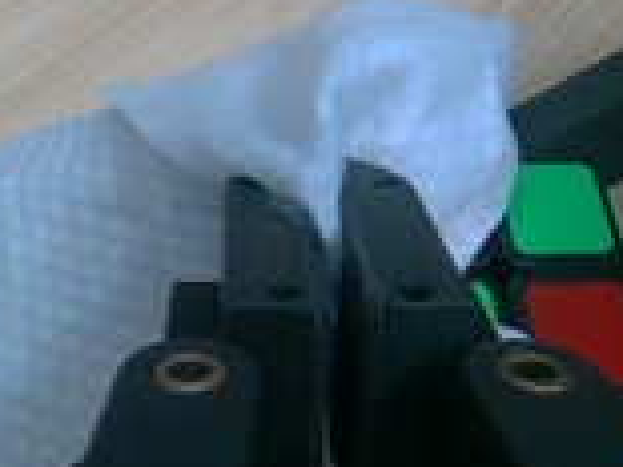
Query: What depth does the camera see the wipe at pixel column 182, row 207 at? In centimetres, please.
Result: The wipe at pixel column 182, row 207 sits about 11.2 cm away.
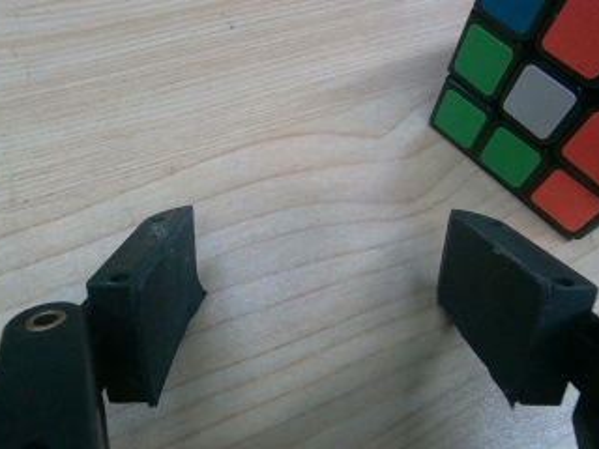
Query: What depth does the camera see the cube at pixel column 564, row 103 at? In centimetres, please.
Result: The cube at pixel column 564, row 103 sits about 13.2 cm away.
